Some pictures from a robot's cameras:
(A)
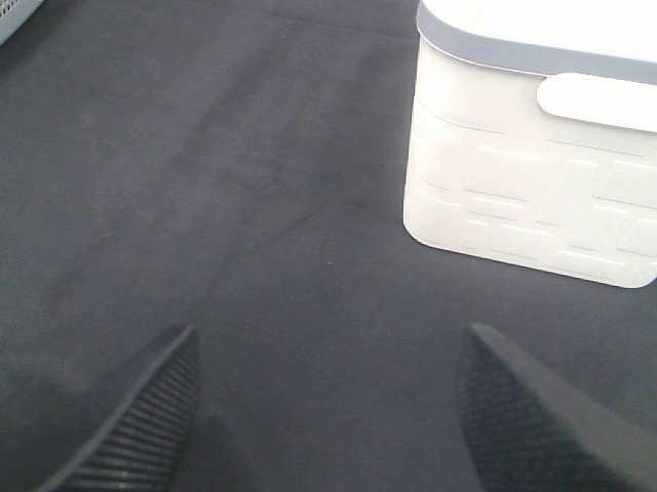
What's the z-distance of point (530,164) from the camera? ~35.4 cm.
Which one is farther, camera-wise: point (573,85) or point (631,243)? Point (631,243).
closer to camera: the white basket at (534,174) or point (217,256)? The white basket at (534,174).
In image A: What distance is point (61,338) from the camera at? ~39.6 cm.
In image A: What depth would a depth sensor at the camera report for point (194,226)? ~46.9 cm.
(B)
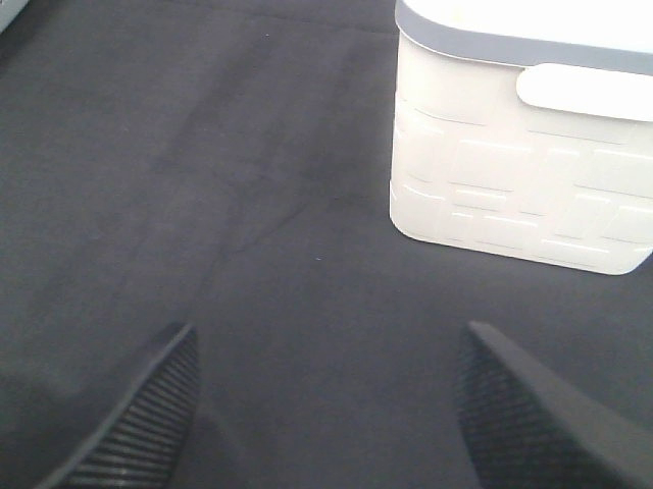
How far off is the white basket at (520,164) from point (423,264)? ~12.5 cm.
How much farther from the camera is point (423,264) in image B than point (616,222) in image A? 6.6 cm.
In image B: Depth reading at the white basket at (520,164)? ~35.9 cm.
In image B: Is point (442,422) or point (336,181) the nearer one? Point (442,422).
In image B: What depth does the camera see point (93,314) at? ~40.9 cm.
